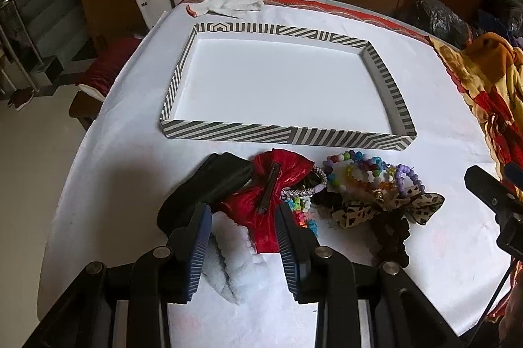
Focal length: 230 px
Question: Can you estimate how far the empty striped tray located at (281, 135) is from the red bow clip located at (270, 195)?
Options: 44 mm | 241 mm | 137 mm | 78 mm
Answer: 78 mm

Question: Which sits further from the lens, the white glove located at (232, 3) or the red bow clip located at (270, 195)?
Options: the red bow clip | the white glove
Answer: the white glove

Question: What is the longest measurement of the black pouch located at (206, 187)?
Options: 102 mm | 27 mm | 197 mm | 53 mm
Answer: 102 mm

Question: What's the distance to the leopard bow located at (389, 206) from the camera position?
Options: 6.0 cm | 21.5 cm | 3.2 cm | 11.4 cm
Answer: 21.5 cm

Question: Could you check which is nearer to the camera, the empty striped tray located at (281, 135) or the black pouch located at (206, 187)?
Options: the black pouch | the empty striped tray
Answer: the black pouch

